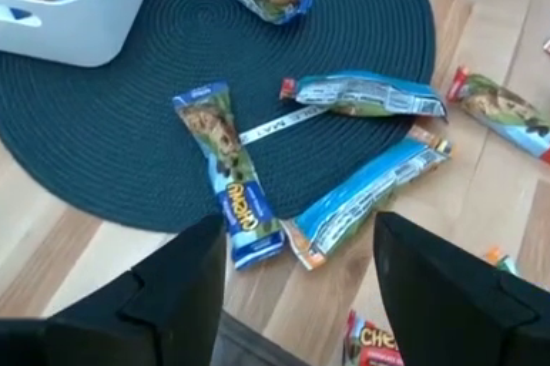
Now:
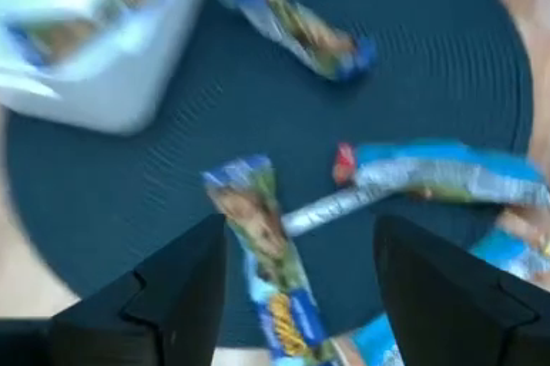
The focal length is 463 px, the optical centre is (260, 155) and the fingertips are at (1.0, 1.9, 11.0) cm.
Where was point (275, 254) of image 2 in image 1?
[233, 154]
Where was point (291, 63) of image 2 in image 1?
[242, 10]
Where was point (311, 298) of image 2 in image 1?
[260, 188]
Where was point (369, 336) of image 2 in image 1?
[308, 214]
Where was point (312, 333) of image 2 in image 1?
[263, 213]
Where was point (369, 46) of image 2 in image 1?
out of view
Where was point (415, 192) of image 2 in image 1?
[343, 109]
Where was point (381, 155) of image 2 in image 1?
[316, 79]
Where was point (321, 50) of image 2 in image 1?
[267, 0]
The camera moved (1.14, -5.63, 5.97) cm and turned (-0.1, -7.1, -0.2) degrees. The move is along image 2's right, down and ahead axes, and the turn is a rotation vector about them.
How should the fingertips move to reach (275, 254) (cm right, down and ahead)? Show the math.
In image 1: (233, 154)
Lens distortion: small
Corrected for the turn = (233, 154) rotated by (0.1, 7.1, 0.2) degrees = (290, 153)
Disparity in y = 153 − 254 = -101 px
Pixels from centre = 153 − 155 = -2 px
Depth = (focal length × move down − pixels from centre × move ahead) / disparity = (463 × (-5.63) − (-2) × 5.97) / (-101) = (-2606.69 − (-11.94)) / (-101) = -2594.75 / (-101) = 25.7 cm
Right of the camera = (x − centre x) × depth / focal length = (275 − 260) × 25.7 / 463 = 0.8 cm
Down from the camera = (y − centre y) × depth / focal length = (254 − 155) × 25.7 / 463 = 5.5 cm
From the fingertips = (right, down, depth) − fingertips = (0.8, 5.5, 25.7) − (1.0, 1.9, 11.0) = (-0.2, 3.6, 14.7) cm
Between the fingers? no
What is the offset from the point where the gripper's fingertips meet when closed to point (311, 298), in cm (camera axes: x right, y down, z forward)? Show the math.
In image 1: (260, 188)
Lens distortion: small
Corrected for the turn = (260, 188) rotated by (0.1, 7.1, 0.2) degrees = (318, 188)
Disparity in y = 188 − 298 = -110 px
Pixels from centre = 188 − 155 = 33 px
Depth = (focal length × move down − pixels from centre × move ahead) / disparity = (463 × (-5.63) − 33 × 5.97) / (-110) = (-2606.69 − 197.01) / (-110) = -2803.7 / (-110) = 25.5 cm
Right of the camera = (x − centre x) × depth / focal length = (311 − 260) × 25.5 / 463 = 2.8 cm
Down from the camera = (y − centre y) × depth / focal length = (298 − 155) × 25.5 / 463 = 7.9 cm
From the fingertips = (right, down, depth) − fingertips = (2.8, 7.9, 25.5) − (1.0, 1.9, 11.0) = (1.8, 6.0, 14.5) cm
Between the fingers? no
